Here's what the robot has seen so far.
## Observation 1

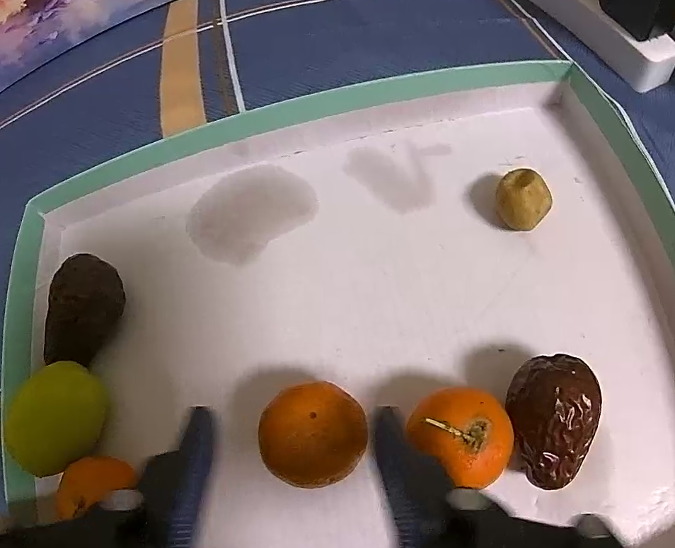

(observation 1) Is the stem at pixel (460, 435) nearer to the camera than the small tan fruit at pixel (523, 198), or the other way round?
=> The stem
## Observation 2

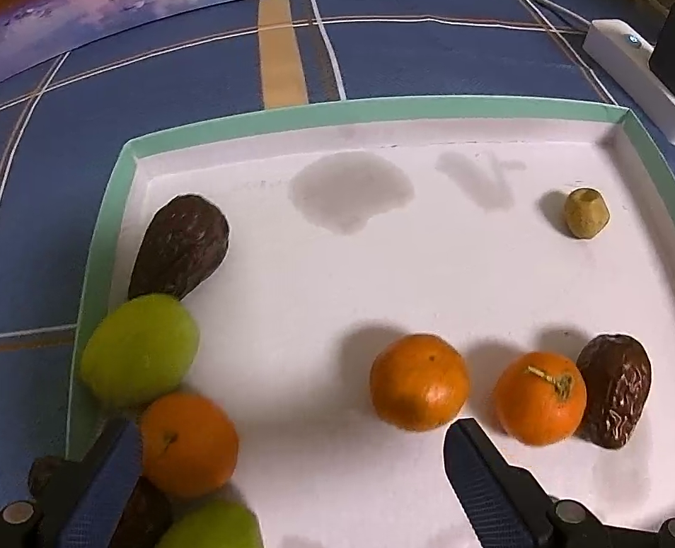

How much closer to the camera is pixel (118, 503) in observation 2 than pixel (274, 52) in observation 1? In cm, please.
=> 15.4 cm
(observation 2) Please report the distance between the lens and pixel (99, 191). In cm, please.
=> 22.4 cm
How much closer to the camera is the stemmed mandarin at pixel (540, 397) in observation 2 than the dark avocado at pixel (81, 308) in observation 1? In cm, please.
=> 2.1 cm
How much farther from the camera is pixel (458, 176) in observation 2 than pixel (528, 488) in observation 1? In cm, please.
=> 8.2 cm
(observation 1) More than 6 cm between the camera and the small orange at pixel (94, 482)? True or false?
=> True
